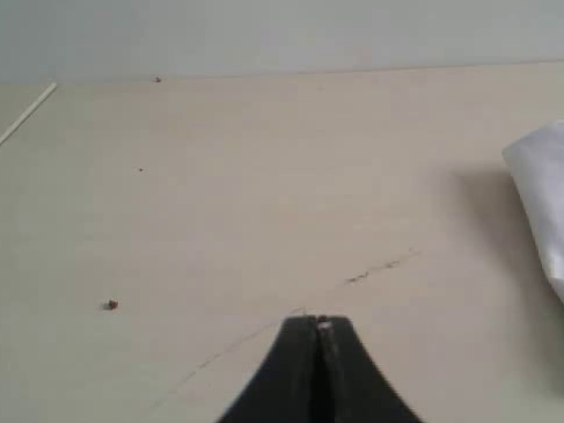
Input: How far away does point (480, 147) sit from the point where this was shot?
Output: Its depth is about 50.3 centimeters.
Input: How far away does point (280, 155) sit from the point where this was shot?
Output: Its depth is about 52.2 centimeters.
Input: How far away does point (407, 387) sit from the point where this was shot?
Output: Its depth is about 30.9 centimeters.
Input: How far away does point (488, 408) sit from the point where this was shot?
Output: Its depth is about 29.4 centimeters.
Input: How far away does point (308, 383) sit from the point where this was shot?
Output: Its depth is about 8.9 centimeters.
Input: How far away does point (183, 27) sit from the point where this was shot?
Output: Its depth is about 64.0 centimeters.
